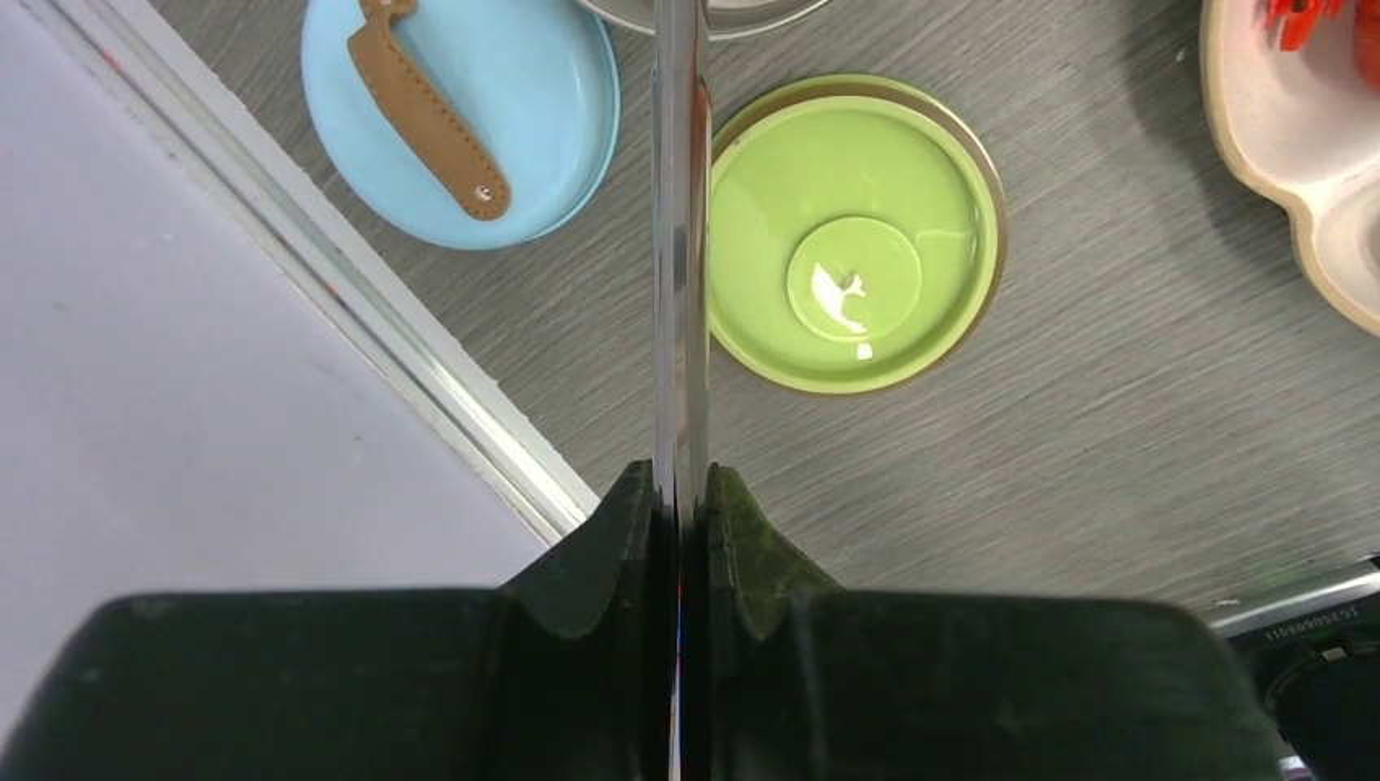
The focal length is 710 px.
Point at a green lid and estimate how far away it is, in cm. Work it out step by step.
Position in the image: (855, 202)
Edges: (851, 392), (861, 78)
Apparent size = √((861 - 851)² + (392 - 78)²) = 314 px
Real size ≈ 10.7 cm
Distance = focal length × real size / apparent size = 710 × 10.7 / 314 = 24.2 cm
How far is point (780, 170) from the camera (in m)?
0.24
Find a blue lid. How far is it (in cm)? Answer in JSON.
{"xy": [515, 56], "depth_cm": 22.1}
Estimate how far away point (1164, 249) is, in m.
0.24
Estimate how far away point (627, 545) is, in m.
0.10
